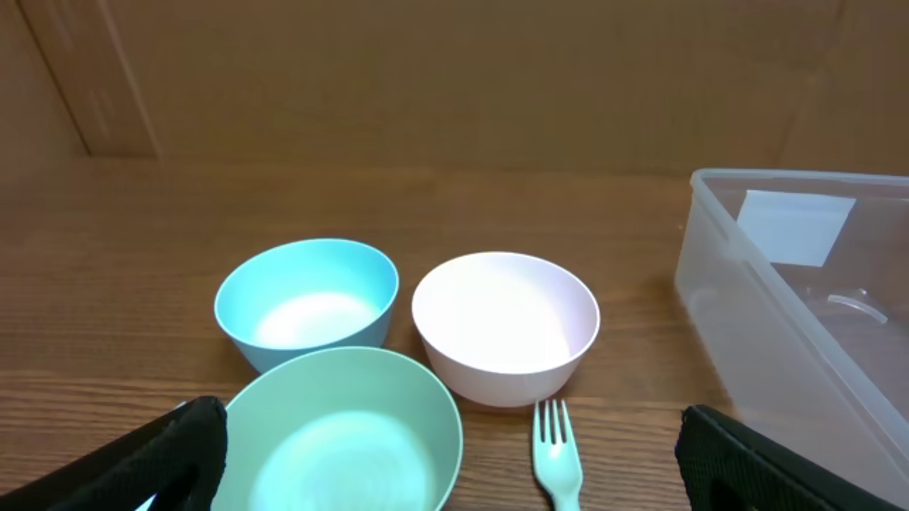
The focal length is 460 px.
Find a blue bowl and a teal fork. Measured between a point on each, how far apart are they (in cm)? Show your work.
Blue bowl: at (304, 300), depth ≈ 36.0 cm
Teal fork: at (557, 460), depth ≈ 24.6 cm
Offset across the image ≈ 18.8 cm
Depth offset = 36.0 − 24.6 = 11.4 cm
Straight-line distance = √(offset across the image² + depth offset²) = √(18.8² + 11.4²) = 22.0 cm
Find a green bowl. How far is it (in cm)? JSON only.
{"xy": [345, 435], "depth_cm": 26.2}
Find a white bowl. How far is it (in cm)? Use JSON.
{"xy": [506, 312], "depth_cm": 34.4}
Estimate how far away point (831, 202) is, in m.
0.349
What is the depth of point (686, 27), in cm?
49.5
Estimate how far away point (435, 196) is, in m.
0.530
